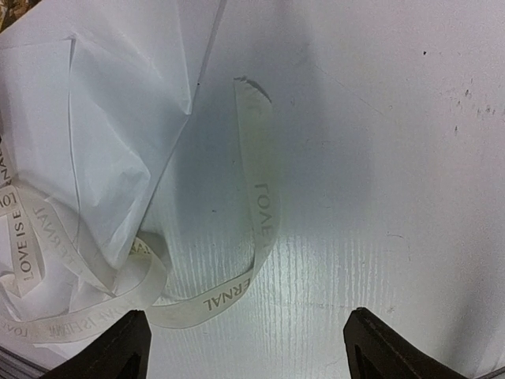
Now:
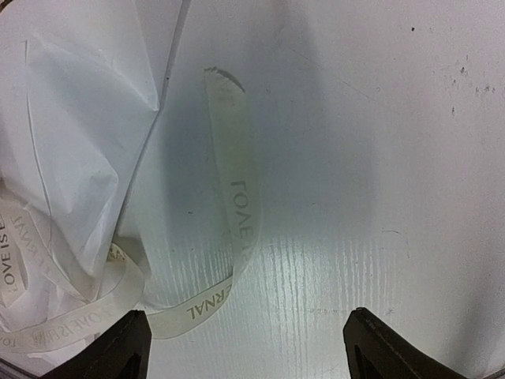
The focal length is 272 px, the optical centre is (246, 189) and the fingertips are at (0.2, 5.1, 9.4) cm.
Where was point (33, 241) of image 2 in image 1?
[57, 232]
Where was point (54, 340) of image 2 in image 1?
[76, 332]
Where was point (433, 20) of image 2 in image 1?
[442, 45]
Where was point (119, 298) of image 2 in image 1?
[145, 291]
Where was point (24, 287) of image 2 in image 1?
[40, 275]
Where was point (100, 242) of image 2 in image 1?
[127, 235]
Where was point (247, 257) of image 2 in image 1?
[266, 253]
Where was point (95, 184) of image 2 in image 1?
[126, 180]
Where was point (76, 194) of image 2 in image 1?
[104, 189]
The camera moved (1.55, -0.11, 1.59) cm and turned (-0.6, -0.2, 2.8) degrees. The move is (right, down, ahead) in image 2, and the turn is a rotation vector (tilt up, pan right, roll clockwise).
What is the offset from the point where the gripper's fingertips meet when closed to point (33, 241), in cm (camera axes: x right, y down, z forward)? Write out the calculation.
Same point in image 1: (57, 232)
Lens distortion: too large to triangulate
Depth by eye ≈ 15.5 cm
Right of the camera ≈ -15.6 cm
Down from the camera ≈ 3.8 cm
From the fingertips = (right, down, depth) − fingertips = (-15.6, 3.8, 15.5) − (0.2, 5.1, 9.4) = (-15.8, -1.3, 6.1) cm
Between the fingers? no
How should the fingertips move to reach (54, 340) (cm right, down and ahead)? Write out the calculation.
Same point in image 1: (76, 332)
Lens distortion: too large to triangulate
Depth by eye ≈ 15.0 cm
Right of the camera ≈ -14.7 cm
Down from the camera ≈ 11.5 cm
From the fingertips = (right, down, depth) − fingertips = (-14.7, 11.5, 15.0) − (0.2, 5.1, 9.4) = (-14.9, 6.4, 5.6) cm
Between the fingers? no
